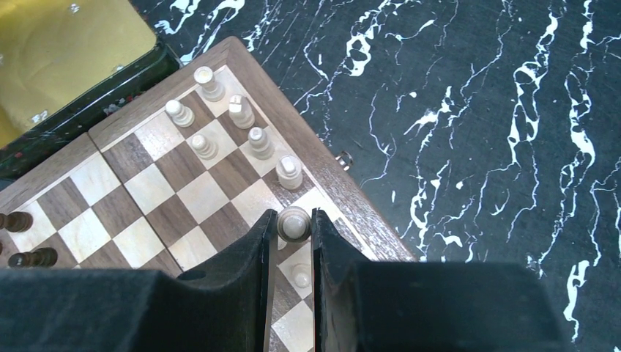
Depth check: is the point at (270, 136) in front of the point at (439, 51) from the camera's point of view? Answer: Yes
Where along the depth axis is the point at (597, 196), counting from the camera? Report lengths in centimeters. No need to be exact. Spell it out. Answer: Twenty-eight centimetres
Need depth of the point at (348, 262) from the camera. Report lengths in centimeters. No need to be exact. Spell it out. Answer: Eight centimetres
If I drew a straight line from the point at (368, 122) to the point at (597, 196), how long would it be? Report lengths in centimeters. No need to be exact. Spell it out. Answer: Twenty-one centimetres
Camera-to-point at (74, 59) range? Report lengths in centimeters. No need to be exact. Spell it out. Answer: Twenty-eight centimetres
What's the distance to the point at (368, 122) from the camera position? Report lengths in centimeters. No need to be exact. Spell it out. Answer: Twenty-eight centimetres
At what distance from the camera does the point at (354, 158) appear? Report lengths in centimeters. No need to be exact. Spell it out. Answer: Twenty-eight centimetres
